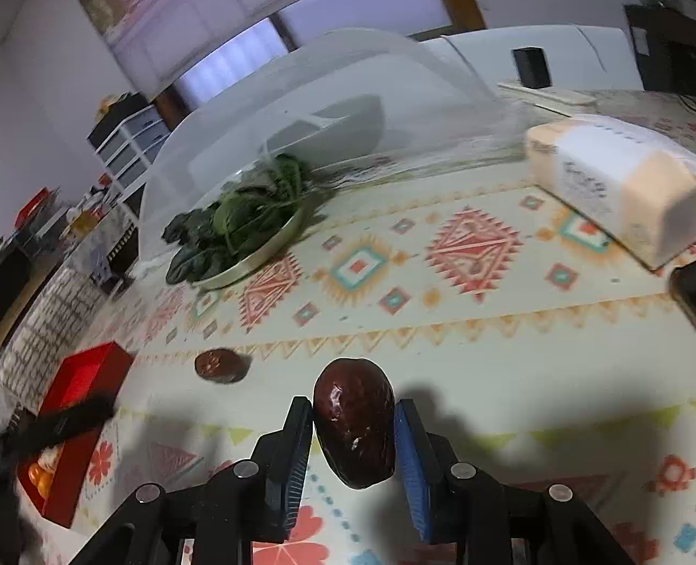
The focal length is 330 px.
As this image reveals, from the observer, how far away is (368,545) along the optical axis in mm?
113

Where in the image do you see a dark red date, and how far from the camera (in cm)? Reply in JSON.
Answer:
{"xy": [355, 421], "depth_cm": 10.6}

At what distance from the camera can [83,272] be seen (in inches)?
47.08

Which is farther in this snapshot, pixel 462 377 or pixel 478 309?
pixel 478 309

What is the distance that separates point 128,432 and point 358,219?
1.018ft

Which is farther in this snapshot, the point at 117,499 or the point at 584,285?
the point at 117,499

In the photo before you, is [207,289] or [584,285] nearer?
[584,285]

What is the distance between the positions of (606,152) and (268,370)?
278 mm

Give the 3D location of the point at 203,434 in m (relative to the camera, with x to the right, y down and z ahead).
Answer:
(-0.105, 0.107, 0.203)

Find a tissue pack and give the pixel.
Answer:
(624,187)

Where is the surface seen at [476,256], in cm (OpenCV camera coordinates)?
(9.0, -1.9, 21.9)

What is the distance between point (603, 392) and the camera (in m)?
0.116

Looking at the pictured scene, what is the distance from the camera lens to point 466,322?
18.4cm

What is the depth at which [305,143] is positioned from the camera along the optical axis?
1.147 feet

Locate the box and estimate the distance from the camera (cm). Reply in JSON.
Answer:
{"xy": [81, 386], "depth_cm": 36.2}

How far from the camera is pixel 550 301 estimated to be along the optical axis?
6.57 inches

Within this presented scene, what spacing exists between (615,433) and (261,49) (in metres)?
1.700

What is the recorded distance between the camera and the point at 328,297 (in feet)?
0.830

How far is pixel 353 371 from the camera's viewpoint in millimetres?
117

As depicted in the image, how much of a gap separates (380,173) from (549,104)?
10.79 inches
